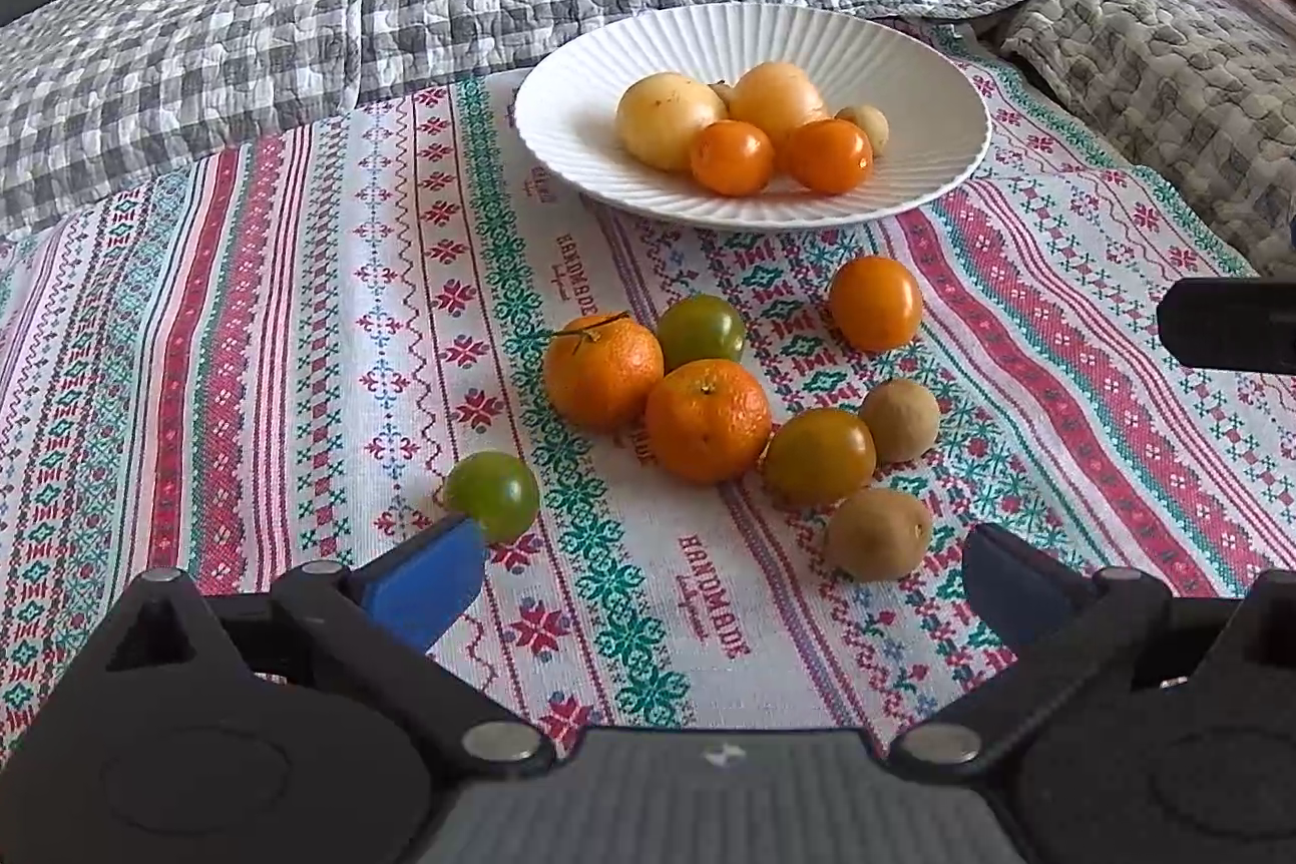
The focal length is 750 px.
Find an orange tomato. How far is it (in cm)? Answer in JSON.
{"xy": [875, 303], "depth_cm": 25.5}
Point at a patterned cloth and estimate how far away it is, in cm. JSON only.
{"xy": [246, 319], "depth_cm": 26.5}
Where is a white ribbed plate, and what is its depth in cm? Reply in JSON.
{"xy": [565, 138], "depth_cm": 30.7}
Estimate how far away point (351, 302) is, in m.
0.27
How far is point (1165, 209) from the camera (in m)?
0.32
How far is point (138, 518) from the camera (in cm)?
20.0
